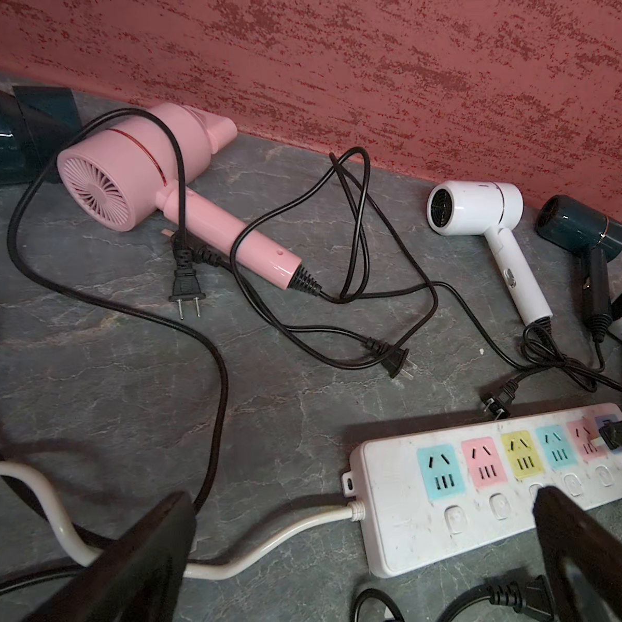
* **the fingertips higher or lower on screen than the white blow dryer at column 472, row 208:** lower
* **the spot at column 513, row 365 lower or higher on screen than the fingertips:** higher
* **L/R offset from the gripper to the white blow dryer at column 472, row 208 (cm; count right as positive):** +13.8
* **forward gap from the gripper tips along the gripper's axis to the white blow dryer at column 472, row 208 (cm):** 38.4
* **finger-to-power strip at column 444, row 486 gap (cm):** 18.8
